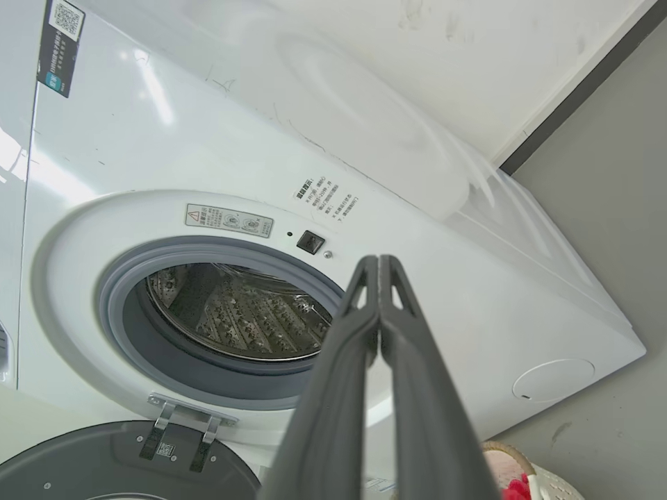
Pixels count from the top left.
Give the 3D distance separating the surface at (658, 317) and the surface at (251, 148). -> roughly 22.8 in
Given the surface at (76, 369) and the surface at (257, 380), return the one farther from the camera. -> the surface at (257, 380)
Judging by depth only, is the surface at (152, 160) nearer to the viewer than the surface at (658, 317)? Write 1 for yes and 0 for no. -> 1
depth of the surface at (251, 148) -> roughly 11.1 in
